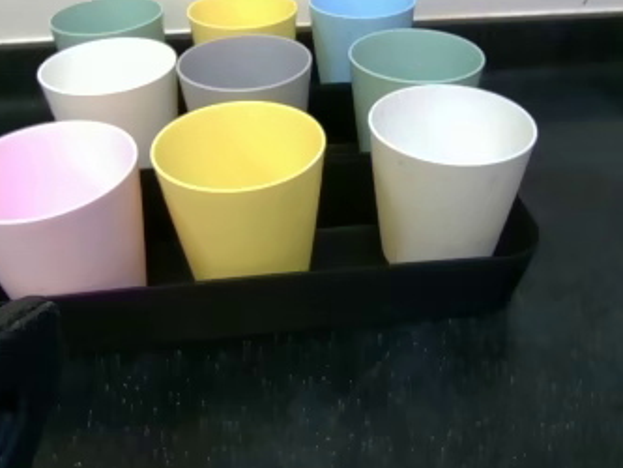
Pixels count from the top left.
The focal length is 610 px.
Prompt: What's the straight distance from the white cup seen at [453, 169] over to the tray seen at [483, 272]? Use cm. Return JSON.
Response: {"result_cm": 5.6}

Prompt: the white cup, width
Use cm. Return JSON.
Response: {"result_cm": 6.5}

